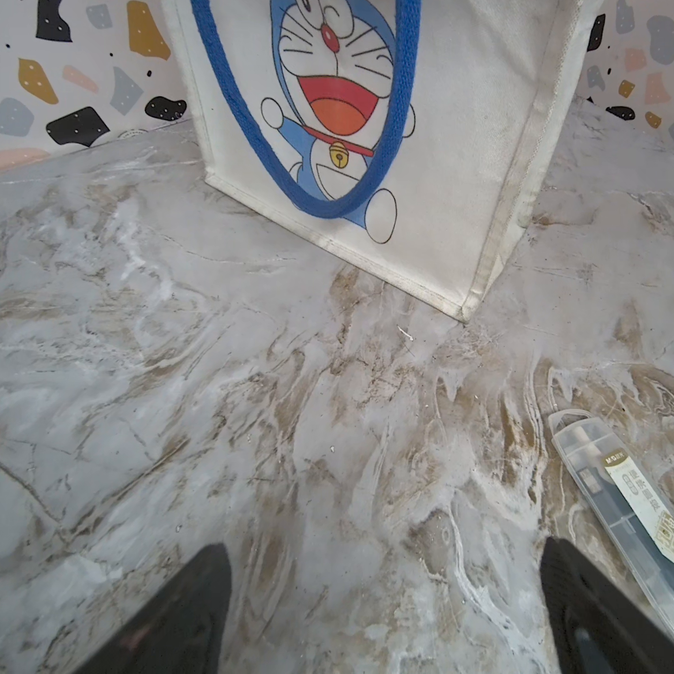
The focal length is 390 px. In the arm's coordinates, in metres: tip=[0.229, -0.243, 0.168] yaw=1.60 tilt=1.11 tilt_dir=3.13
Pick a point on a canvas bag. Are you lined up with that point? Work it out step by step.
Canvas bag: pixel (378, 98)
Going straight down, the gripper lands at: (366, 614)
Offset right in the picture ≈ -0.007 m (measured in the arm's xy plane; from this camera angle, the point appears right of the landing spot)
Offset up in the picture ≈ 0.254 m
Picture right, in the arm's axes = (cos(yaw), sin(yaw)) = (cos(1.60), sin(1.60)) = (-0.029, 1.000)
Picture up, in the arm's axes = (-sin(yaw), cos(yaw)) = (-1.000, -0.029)
Move = offset right * picture right + offset up * picture up = -0.007 * (-0.029, 1.000) + 0.254 * (-1.000, -0.029) = (-0.254, -0.014) m
New position = tip + move = (0.229, -0.243) + (-0.254, -0.014) = (-0.025, -0.257) m
Distance to move = sqrt((-0.254)^2 + (-0.014)^2) = 0.254 m
Lined up (within 0.02 m)? 0.254 >= 0.02, so no
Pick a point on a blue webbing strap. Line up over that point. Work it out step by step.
Blue webbing strap: pixel (324, 208)
Going straight down, the gripper lands at: (366, 614)
Offset right in the picture ≈ -0.045 m
Offset up in the picture ≈ 0.248 m
Picture right, in the arm's axes = (cos(yaw), sin(yaw)) = (cos(1.60), sin(1.60)) = (-0.029, 1.000)
Picture up, in the arm's axes = (-sin(yaw), cos(yaw)) = (-1.000, -0.029)
Move = offset right * picture right + offset up * picture up = -0.045 * (-0.029, 1.000) + 0.248 * (-1.000, -0.029) = (-0.247, -0.052) m
New position = tip + move = (0.229, -0.243) + (-0.247, -0.052) = (-0.018, -0.295) m
Distance to move = sqrt((-0.247)^2 + (-0.052)^2) = 0.252 m
Lined up already (within 0.02 m)? 0.252 >= 0.02, so no
